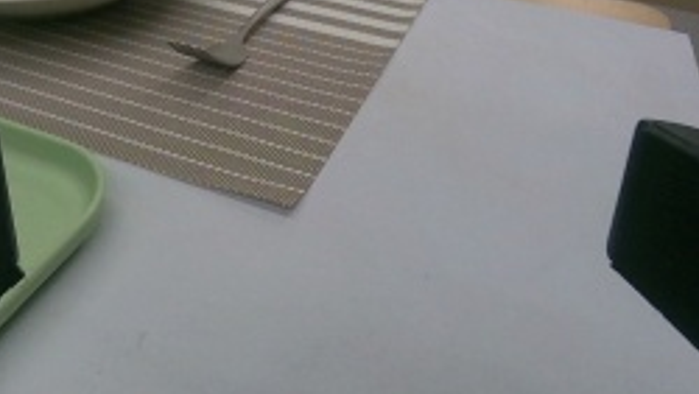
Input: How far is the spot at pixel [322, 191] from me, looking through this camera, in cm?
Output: 24.0 centimetres
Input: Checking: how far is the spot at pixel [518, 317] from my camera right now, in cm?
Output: 20.6 centimetres
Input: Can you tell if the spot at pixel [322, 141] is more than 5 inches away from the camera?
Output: Yes
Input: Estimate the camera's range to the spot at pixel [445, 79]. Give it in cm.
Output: 32.2 centimetres
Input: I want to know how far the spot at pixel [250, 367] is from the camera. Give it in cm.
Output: 17.6 centimetres
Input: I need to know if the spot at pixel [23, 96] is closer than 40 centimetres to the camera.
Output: Yes
